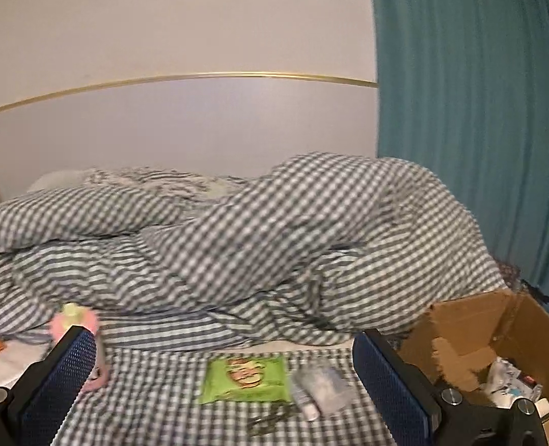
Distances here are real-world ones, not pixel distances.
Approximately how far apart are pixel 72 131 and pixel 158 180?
0.738 meters

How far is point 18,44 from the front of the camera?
0.979m

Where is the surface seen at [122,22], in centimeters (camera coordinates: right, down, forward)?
(-62.4, -91.0, 106.7)

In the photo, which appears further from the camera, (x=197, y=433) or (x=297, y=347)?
(x=297, y=347)

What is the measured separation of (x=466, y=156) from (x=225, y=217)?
1.649 m

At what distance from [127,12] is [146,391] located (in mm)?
1438

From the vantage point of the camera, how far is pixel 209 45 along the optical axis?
1.166 metres

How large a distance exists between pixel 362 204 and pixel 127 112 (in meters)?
1.120

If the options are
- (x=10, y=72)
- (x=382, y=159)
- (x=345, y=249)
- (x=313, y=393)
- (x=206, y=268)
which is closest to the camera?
(x=313, y=393)

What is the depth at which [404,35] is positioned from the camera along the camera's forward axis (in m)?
1.272

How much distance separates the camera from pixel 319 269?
54.9 centimetres

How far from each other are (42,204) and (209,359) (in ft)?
1.469

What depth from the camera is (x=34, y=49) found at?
1.014m

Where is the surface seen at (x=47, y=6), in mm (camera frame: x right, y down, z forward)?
(-1025, -1095, 944)

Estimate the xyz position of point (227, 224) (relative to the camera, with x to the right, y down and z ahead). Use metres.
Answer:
(-0.075, 0.003, 0.495)

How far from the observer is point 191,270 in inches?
19.62

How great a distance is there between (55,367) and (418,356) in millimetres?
491

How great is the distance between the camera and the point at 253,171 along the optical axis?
137.3 cm

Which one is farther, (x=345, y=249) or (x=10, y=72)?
(x=10, y=72)

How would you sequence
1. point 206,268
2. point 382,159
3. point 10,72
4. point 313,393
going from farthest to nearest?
point 10,72 > point 382,159 > point 206,268 > point 313,393

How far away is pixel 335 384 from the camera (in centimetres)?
44.2

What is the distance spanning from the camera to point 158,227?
0.577 metres
